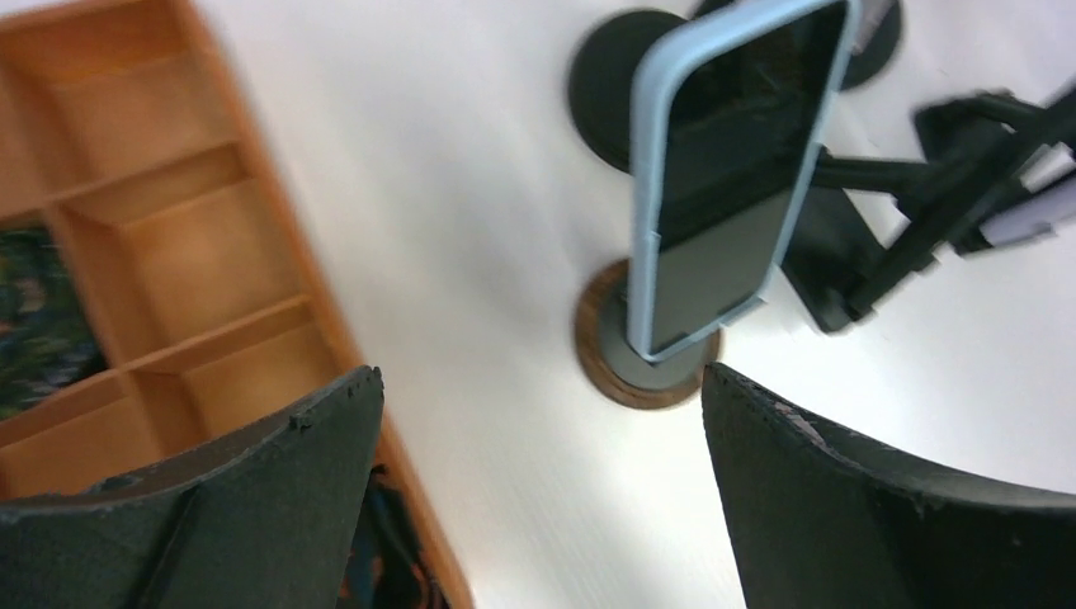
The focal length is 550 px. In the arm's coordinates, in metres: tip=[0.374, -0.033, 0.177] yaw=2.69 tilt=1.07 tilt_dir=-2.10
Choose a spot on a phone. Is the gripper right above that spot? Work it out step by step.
Phone: at (741, 72)
Going straight down, the gripper lands at: (500, 392)
Offset right in the picture: about 0.054 m
Offset up in the picture: about 0.083 m
Picture right, in the arm's axes = (cos(yaw), sin(yaw)) = (cos(2.69), sin(2.69)) = (-0.900, 0.436)
Picture up, in the arm's axes = (-sin(yaw), cos(yaw)) = (-0.436, -0.900)
Move = offset right * picture right + offset up * picture up = 0.054 * (-0.900, 0.436) + 0.083 * (-0.436, -0.900) = (-0.085, -0.051) m
Goal = tip + move = (0.374, -0.033) + (-0.085, -0.051) = (0.289, -0.084) m
Distance to move = sqrt((-0.085)^2 + (-0.051)^2) = 0.099 m
Lined up (within 0.02 m)? 0.099 >= 0.02, so no
